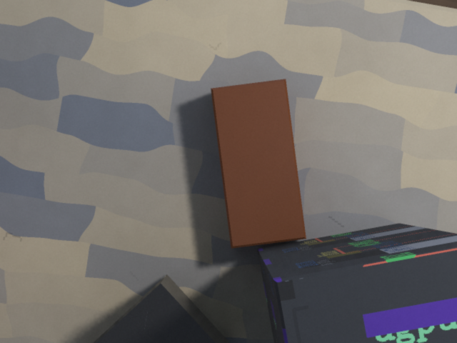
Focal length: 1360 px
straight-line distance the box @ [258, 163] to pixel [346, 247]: 10 centimetres
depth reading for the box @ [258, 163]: 56 centimetres
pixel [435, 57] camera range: 58 centimetres
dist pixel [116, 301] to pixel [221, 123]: 9 centimetres
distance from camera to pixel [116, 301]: 58 centimetres
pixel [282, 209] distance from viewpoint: 56 centimetres
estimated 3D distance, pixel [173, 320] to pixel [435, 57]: 16 centimetres
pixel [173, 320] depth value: 53 centimetres
